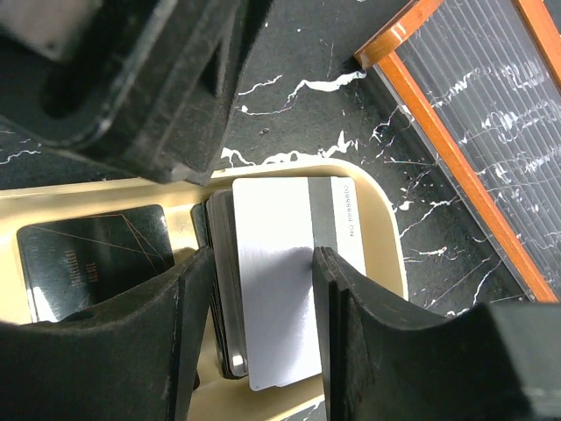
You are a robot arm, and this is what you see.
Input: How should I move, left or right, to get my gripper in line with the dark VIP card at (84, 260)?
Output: I'm going with left.
